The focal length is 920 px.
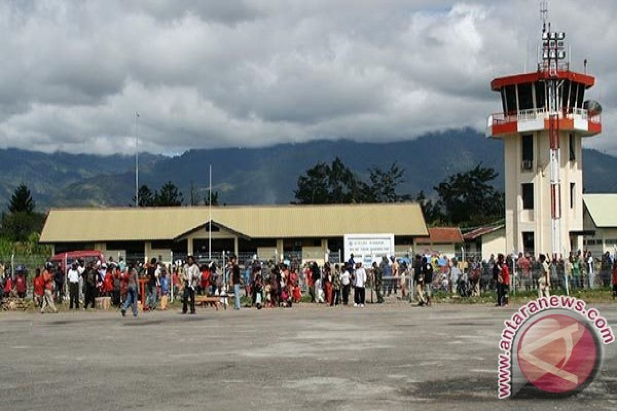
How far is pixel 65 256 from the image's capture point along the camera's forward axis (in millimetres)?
39031

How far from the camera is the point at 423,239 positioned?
71000 millimetres

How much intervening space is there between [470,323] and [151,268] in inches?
471

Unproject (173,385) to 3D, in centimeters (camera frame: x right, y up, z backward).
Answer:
(-196, -260, -1334)

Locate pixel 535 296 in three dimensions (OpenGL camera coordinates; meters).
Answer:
(8.18, -3.29, -33.25)

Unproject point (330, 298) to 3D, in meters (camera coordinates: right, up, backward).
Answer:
(0.77, -3.28, -32.66)

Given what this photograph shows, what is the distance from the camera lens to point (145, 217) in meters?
65.1

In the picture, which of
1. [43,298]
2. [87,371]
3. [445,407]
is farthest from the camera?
[43,298]

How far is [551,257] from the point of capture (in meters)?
50.3

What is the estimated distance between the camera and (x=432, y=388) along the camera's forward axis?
12.7m

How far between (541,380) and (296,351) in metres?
5.61

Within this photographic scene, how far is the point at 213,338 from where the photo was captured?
20.2 meters

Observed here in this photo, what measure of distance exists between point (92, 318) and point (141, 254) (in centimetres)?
3464

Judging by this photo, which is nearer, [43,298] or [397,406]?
[397,406]

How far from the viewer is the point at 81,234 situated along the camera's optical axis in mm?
62062

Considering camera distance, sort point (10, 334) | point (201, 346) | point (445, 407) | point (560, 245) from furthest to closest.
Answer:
point (560, 245) > point (10, 334) > point (201, 346) > point (445, 407)

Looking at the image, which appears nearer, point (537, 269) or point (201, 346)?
point (201, 346)

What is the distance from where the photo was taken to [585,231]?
5828 cm

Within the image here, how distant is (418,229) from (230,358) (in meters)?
45.8

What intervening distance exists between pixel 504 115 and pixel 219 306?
30.8 meters

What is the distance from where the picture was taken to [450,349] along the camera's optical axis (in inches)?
672

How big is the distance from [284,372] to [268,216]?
50681 mm

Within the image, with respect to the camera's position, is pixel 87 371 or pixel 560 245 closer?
pixel 87 371
